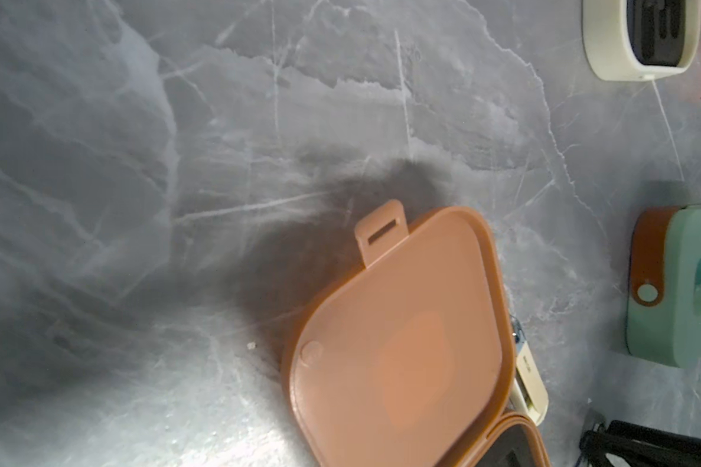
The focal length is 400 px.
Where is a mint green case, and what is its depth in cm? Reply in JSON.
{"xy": [675, 331], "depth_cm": 27.3}
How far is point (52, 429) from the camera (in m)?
0.11
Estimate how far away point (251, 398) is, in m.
0.14
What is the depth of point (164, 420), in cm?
12.7
